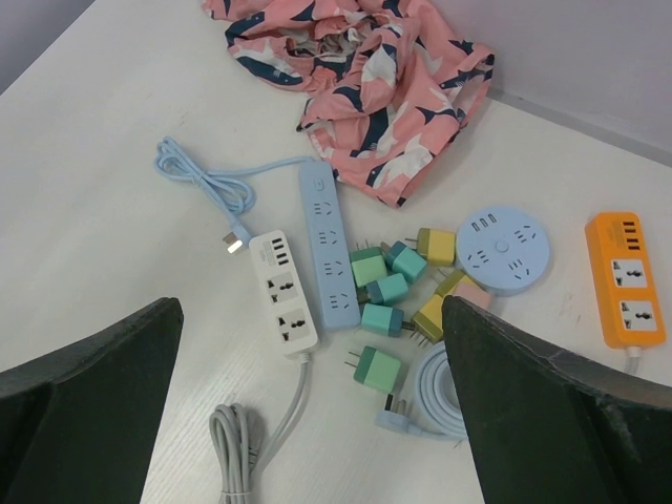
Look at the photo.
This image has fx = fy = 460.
how far away is the round blue socket near (503, 235) from the camera in this shot
Give it in inches. A rough figure will do. Reply in plain English.
It's about 22 in away.
Can you tell how far the orange strip near (625, 278) is from the camera? Give it in inches. A rough figure will do. Reply in plain English.
The depth is 21 in.
Straight-line distance, the round blue socket near (503, 235) to pixel (381, 277)? Give it in inches. A rough figure will do. Reply in plain English.
About 6 in, straight-line.
Given pixel (147, 49) and pixel (316, 128), return the one farther from the camera. Reply in plain English.
Pixel (147, 49) lies farther out.
is pixel (302, 475) more distant from the lens than pixel (540, 54)
Write 1 for yes and 0 for no.
0
what is distance of pixel (381, 277) to the camera
Give it in inches. A rough figure will do. Reply in plain English.
Pixel (381, 277) sits about 22 in away.
